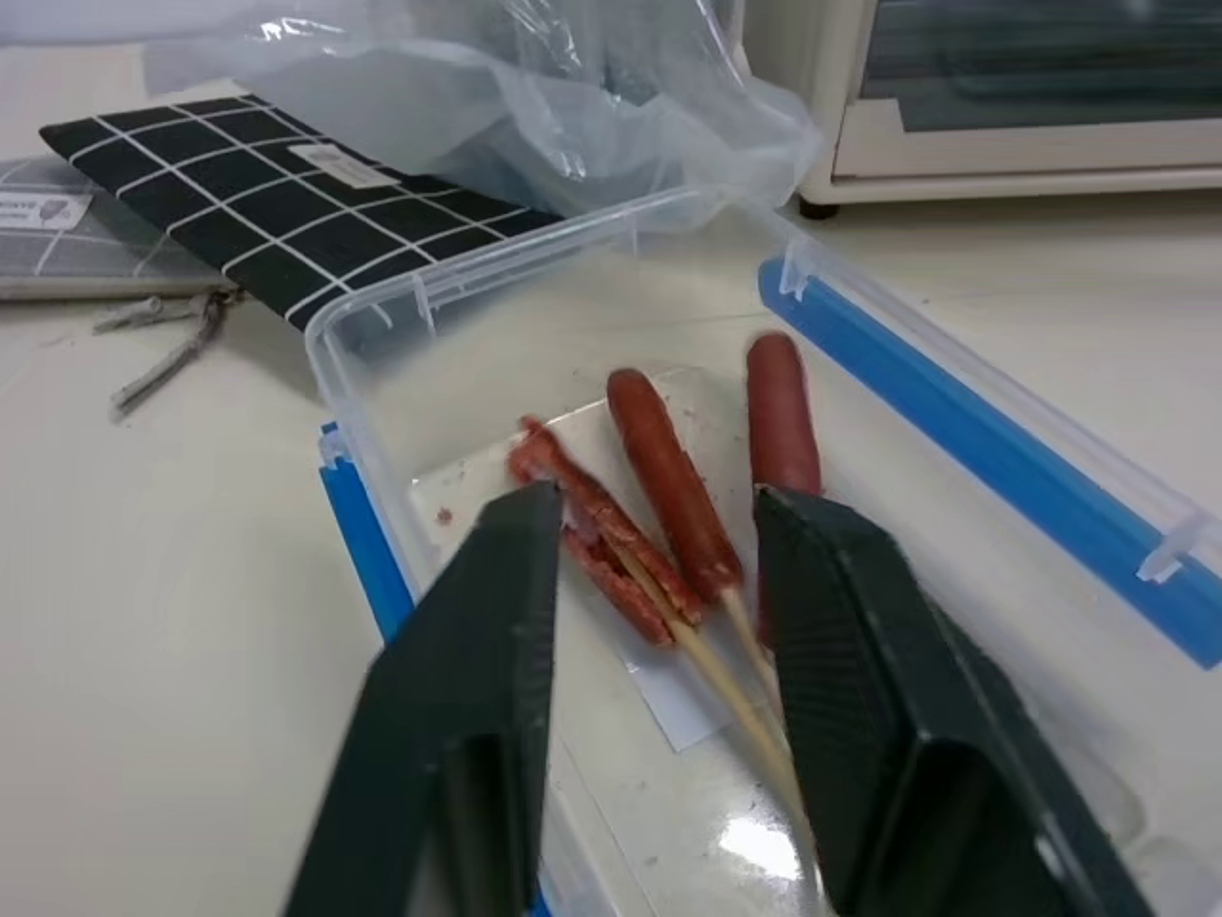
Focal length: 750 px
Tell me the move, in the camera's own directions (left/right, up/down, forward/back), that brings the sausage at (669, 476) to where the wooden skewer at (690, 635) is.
right: 4 millimeters, down: 39 millimeters, back: 19 millimeters
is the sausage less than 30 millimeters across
yes
